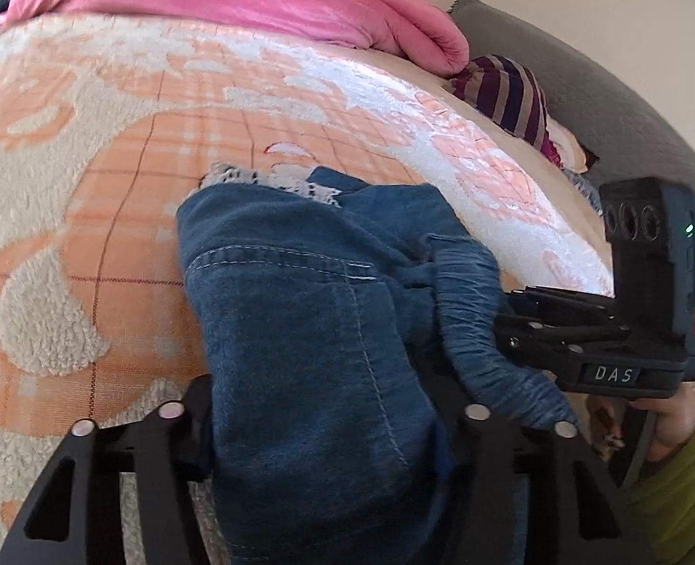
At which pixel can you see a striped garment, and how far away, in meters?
(510, 89), 0.858 meters

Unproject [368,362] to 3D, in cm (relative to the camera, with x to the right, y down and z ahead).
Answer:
(0.6, 2.3, 9.2)

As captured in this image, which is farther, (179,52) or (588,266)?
(588,266)

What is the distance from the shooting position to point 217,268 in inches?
3.73

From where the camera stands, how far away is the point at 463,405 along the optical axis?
0.271 feet

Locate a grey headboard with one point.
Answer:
(588,84)

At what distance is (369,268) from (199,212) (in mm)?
69

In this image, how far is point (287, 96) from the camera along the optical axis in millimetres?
292

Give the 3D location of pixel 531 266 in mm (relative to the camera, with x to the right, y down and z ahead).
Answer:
(183, -14, 279)

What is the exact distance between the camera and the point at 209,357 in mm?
84

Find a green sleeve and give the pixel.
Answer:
(692,489)

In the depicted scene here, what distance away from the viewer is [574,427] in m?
0.062

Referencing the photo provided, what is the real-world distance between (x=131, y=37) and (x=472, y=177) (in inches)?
20.58

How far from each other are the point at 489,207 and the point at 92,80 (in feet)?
1.426

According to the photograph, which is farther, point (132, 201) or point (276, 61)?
point (276, 61)

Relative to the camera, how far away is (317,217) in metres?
0.122

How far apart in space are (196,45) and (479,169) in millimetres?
440

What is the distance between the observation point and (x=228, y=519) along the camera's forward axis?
0.062 m

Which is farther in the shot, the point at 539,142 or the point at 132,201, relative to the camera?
the point at 539,142

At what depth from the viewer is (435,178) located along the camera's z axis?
0.307 meters
